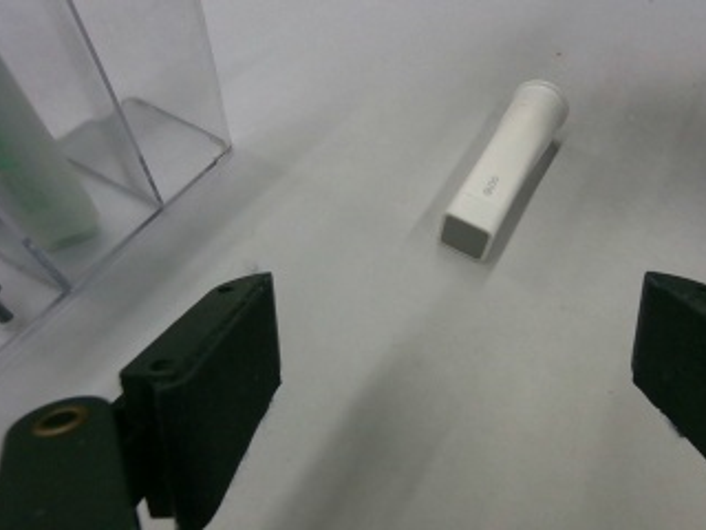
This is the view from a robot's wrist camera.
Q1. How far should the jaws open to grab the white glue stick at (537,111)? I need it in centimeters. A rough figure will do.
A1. Around 2 centimeters across.

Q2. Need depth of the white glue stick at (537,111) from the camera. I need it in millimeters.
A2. Around 203 millimeters.

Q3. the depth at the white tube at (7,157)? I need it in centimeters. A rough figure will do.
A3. About 12 centimeters from the camera.

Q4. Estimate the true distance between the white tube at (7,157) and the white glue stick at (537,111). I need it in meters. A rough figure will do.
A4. My estimate is 0.18 meters.

